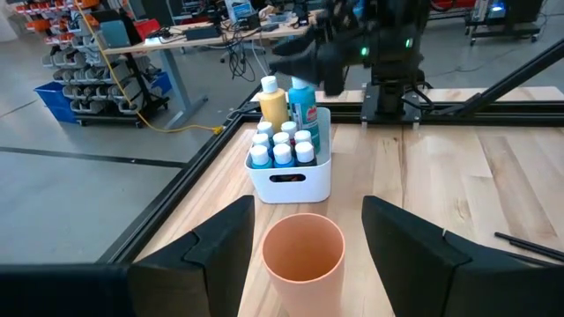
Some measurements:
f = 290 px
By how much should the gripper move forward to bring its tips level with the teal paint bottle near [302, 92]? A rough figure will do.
approx. 0.38 m
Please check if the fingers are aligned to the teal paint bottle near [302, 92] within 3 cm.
yes
